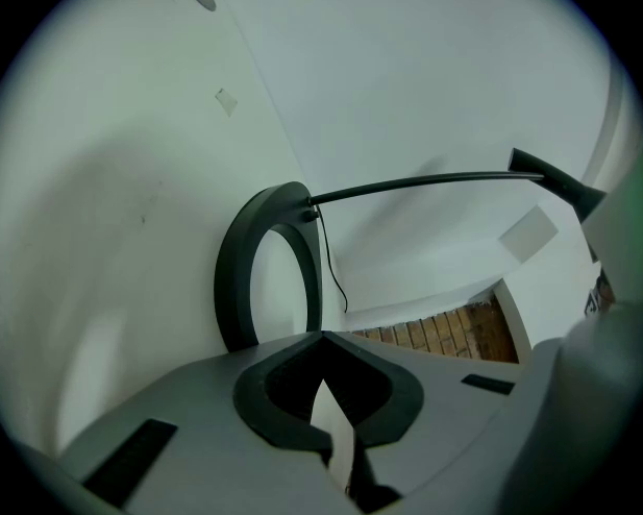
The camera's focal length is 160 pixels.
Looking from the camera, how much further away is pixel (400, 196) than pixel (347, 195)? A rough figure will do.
about 152 millimetres
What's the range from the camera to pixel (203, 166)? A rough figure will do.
about 68 millimetres
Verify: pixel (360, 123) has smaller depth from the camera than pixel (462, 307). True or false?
true
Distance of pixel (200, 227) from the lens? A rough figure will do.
about 65 millimetres
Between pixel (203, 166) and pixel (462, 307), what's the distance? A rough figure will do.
about 824 millimetres
